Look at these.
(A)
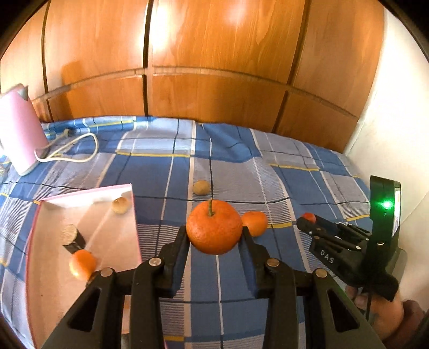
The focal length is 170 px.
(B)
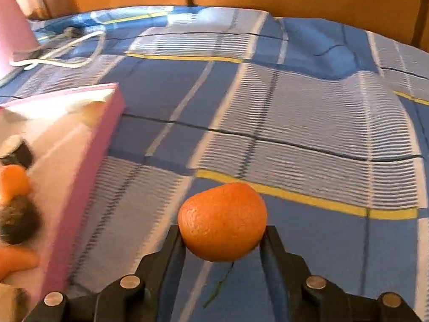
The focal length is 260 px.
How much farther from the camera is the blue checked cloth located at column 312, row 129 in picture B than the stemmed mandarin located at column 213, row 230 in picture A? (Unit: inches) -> 4 inches.
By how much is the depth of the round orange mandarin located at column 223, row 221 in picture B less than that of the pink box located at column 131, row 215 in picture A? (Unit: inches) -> 4 inches.
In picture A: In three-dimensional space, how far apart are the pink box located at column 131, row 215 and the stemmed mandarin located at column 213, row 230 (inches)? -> About 7 inches.
